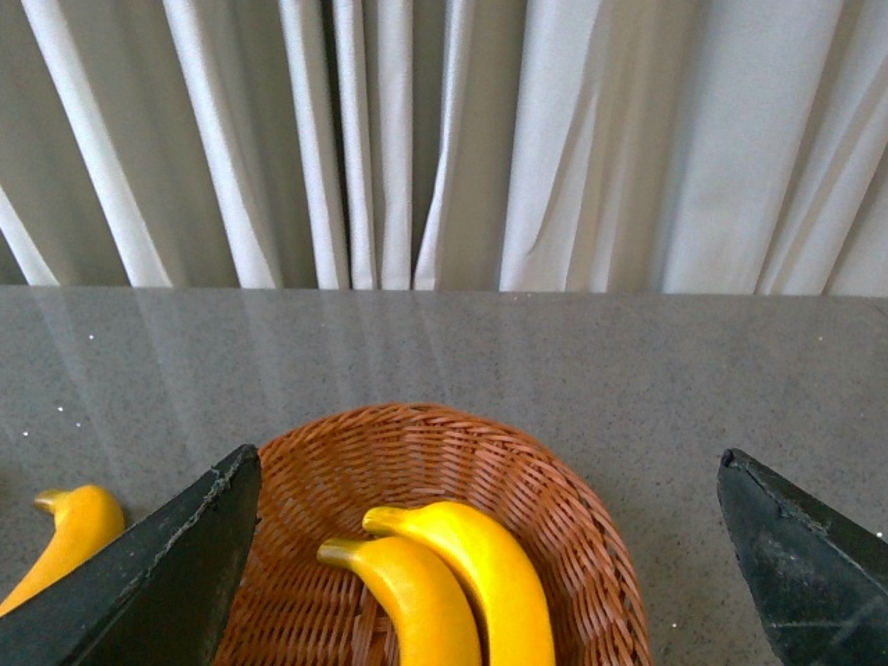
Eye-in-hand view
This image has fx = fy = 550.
Please state the horizontal and vertical adjustment that aligns the gripper's axis with the wicker basket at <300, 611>. Use centimetres. Left by 8.8 centimeters, down by 21.4 centimeters.
Please state the horizontal and vertical adjustment that aligns the gripper's axis with the glossy yellow banana at <491, 565>. Use centimetres. Right by 1.6 centimeters, down by 17.2 centimeters.
Work out how far the glossy yellow banana at <491, 565> is from the camera's viewpoint. Use centimetres. Around 28.2 centimeters.
Compute the depth of the wicker basket in camera coordinates. Use centimetres. Around 30.5 centimeters.
